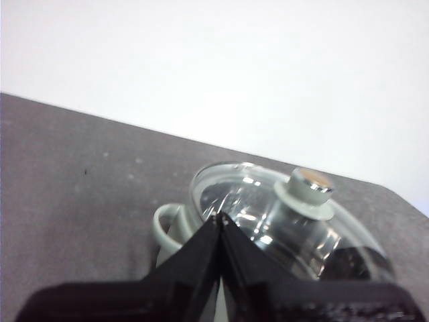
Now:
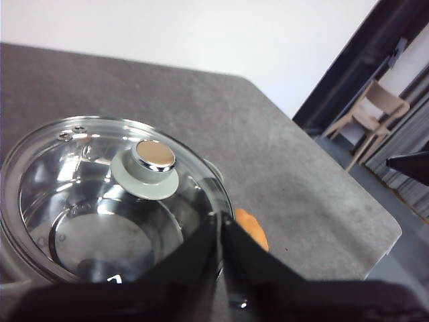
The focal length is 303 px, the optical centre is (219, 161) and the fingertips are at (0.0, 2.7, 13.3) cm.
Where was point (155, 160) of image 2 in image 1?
[316, 180]
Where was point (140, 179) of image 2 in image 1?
[301, 198]
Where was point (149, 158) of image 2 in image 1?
[311, 178]
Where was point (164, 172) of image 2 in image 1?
[322, 194]
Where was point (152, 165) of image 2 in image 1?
[313, 185]
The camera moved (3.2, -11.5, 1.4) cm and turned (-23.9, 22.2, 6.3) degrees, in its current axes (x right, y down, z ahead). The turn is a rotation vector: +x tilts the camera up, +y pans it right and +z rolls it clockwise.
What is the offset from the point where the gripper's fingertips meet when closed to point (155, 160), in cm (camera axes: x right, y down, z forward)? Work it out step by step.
Match in image 1: (316, 180)
Lens distortion: small
With the camera's turn undone = (316, 180) rotated by (23.9, -22.2, -6.3) degrees = (191, 45)
Shift in y = 45 − 160 = -115 px
Pixels from centre = 45 − 161 = -116 px
Depth = (focal length × move down − pixels from centre × move ahead) ÷ shift = (303 × (-11.5) − (-116) × 1.4) ÷ (-115) = (-3484.5 − (-162.4)) ÷ (-115) = -3322.1 ÷ (-115) = 28.9 cm
Right of the camera = (x − centre x) × depth ÷ focal length = (155 − 219) × 28.9 ÷ 303 = -6.1 cm
Down from the camera = (y − centre y) × depth ÷ focal length = (160 − 161) × 28.9 ÷ 303 = -0.1 cm
From the fingertips = (right, down, depth) − fingertips = (-6.1, -0.1, 28.9) − (0.0, 2.7, 13.3) = (-6.1, -2.8, 15.6) cm
Would the fingertips close on that exact spot? no
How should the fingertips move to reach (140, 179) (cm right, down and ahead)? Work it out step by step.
Match in image 1: (301, 198)
Lens distortion: small
With the camera's turn undone = (301, 198) rotated by (23.9, -22.2, -6.3) degrees = (177, 65)
Shift in y = 65 − 179 = -114 px
Pixels from centre = 65 − 161 = -96 px
Depth = (focal length × move down − pixels from centre × move ahead) ÷ shift = (303 × (-11.5) − (-96) × 1.4) ÷ (-114) = (-3484.5 − (-134.4)) ÷ (-114) = -3350.1 ÷ (-114) = 29.4 cm
Right of the camera = (x − centre x) × depth ÷ focal length = (140 − 219) × 29.4 ÷ 303 = -7.7 cm
Down from the camera = (y − centre y) × depth ÷ focal length = (179 − 161) × 29.4 ÷ 303 = 1.7 cm
From the fingertips = (right, down, depth) − fingertips = (-7.7, 1.7, 29.4) − (0.0, 2.7, 13.3) = (-7.7, -1.0, 16.1) cm
Would the fingertips close on that exact spot? no
